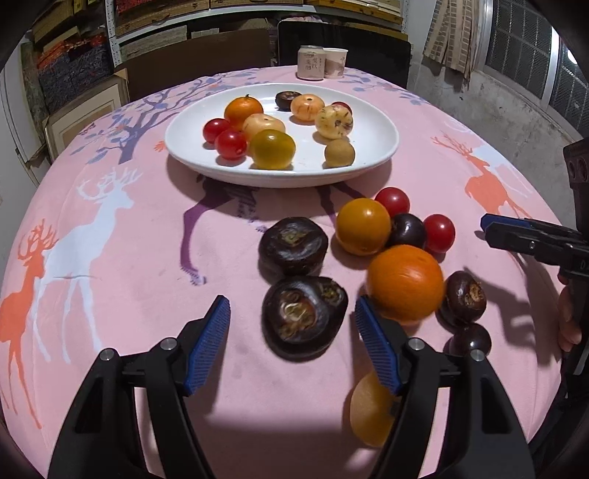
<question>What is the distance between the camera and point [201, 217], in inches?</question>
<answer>6.6 in</answer>
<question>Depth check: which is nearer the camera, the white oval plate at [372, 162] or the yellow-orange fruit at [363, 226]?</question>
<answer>The yellow-orange fruit</answer>
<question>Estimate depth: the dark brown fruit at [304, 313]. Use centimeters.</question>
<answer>10.3 cm</answer>
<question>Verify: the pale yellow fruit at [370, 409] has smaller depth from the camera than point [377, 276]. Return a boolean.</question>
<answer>True</answer>
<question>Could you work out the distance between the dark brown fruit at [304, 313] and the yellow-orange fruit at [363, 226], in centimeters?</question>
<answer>6.2 cm</answer>
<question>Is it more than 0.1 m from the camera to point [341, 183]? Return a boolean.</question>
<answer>True</answer>
